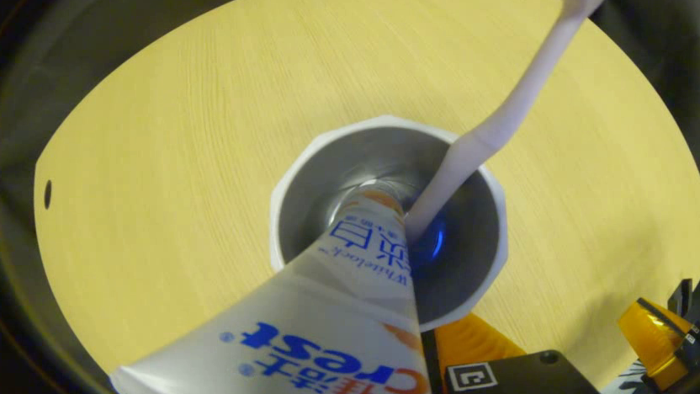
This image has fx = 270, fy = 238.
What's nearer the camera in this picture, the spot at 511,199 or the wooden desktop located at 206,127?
spot at 511,199

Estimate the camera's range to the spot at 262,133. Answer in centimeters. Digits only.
21.8

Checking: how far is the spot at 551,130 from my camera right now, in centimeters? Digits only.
19.6

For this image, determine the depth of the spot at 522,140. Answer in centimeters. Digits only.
19.9

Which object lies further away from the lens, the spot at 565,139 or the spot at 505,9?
spot at 505,9

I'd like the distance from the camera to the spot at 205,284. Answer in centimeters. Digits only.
20.4

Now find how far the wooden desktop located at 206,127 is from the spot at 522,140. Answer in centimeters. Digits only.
29.5

